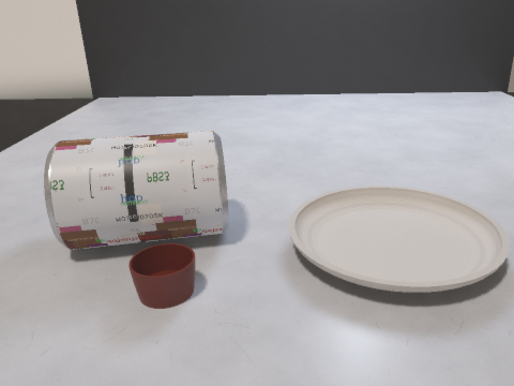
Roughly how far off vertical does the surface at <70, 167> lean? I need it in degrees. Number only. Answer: 48
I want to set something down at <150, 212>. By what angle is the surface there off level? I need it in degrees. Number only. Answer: 86
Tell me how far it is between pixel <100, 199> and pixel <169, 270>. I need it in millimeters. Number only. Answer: 61
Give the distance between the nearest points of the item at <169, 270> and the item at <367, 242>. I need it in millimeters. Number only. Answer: 62
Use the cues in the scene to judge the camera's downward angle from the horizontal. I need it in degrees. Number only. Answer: 23
